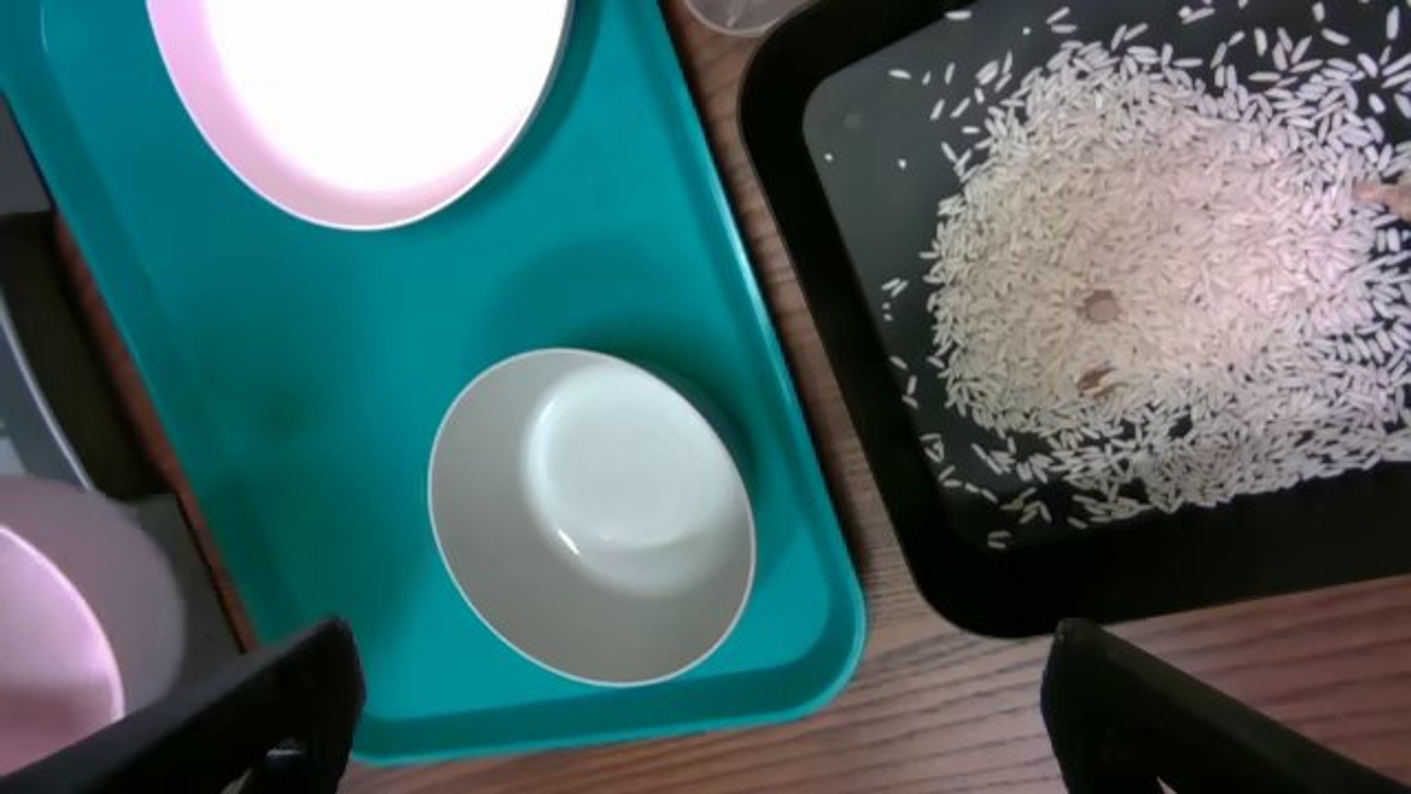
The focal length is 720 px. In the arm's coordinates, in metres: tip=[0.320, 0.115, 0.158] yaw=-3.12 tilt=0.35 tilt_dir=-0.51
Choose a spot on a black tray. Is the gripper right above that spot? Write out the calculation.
Black tray: pixel (1315, 537)
Going straight down, the gripper lands at: (841, 392)
Error right in the image ~ 0.132 m
Error up in the image ~ -0.030 m
Image right, in the arm's axes = (cos(yaw), sin(yaw)) = (cos(-3.12), sin(-3.12)) = (-1.000, -0.022)
Image up, in the arm's axes = (-sin(yaw), cos(yaw)) = (0.022, -1.000)
Move = error right * image right + error up * image up = 0.132 * (-1.000, -0.022) + (-0.030) * (0.022, -1.000) = (-0.133, 0.027) m
Target = tip + move = (0.320, 0.115) + (-0.133, 0.027) = (0.187, 0.142) m
Distance to move = sqrt((-0.133)**2 + 0.027**2) = 0.136 m
Lined up (within 0.02 m)? 0.136 >= 0.02, so no
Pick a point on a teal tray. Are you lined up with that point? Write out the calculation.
Teal tray: pixel (311, 331)
Going straight down, the gripper lands at: (841, 392)
Error right in the image ~ -0.237 m
Error up in the image ~ 0.004 m
Image right, in the arm's axes = (cos(yaw), sin(yaw)) = (cos(-3.12), sin(-3.12)) = (-1.000, -0.022)
Image up, in the arm's axes = (-sin(yaw), cos(yaw)) = (0.022, -1.000)
Move = error right * image right + error up * image up = -0.237 * (-1.000, -0.022) + 0.004 * (0.022, -1.000) = (0.237, 0.001) m
Target = tip + move = (0.320, 0.115) + (0.237, 0.001) = (0.557, 0.116) m
Distance to move = sqrt(0.237**2 + 0.001**2) = 0.237 m
Lined up (within 0.02 m)? 0.237 >= 0.02, so no
